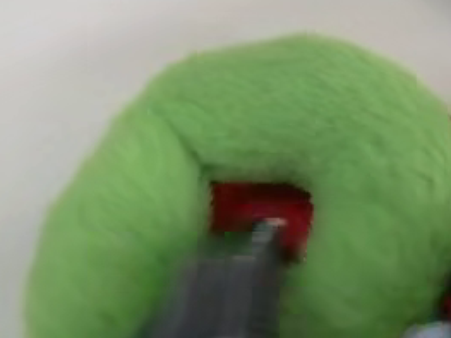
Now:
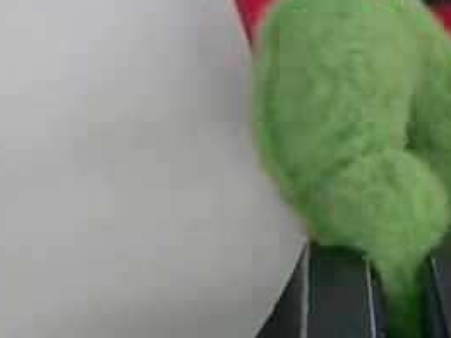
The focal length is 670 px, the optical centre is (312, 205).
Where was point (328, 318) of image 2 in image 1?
on the gripper
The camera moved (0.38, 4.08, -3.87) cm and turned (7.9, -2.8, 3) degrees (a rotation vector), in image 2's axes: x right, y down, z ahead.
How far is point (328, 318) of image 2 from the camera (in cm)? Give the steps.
Same point in image 1: it moves with the camera, so can't triangulate
Depth by eye: about 6.8 cm
